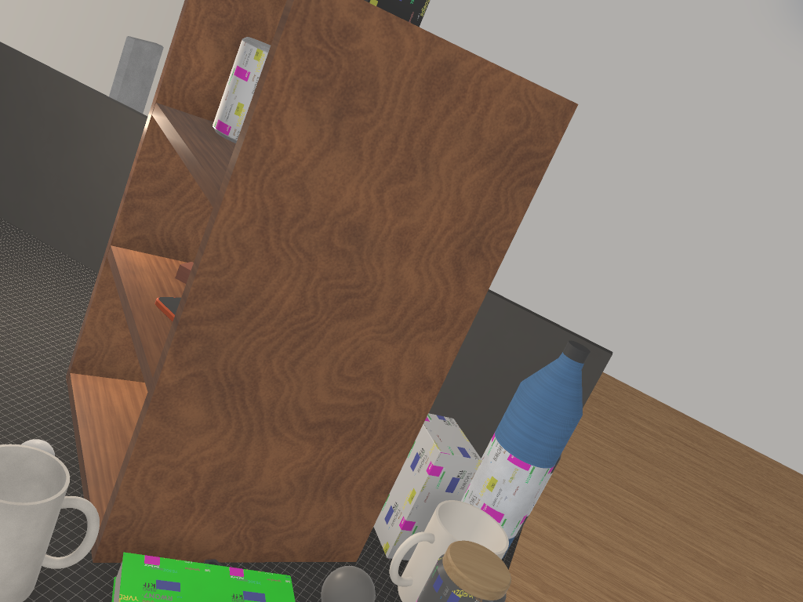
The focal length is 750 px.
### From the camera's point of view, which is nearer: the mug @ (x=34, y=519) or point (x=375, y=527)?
The mug @ (x=34, y=519).

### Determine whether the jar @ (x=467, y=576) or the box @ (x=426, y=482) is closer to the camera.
The jar.

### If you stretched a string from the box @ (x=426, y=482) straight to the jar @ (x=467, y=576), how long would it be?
About 174 millimetres.

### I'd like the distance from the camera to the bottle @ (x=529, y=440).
About 945 millimetres.

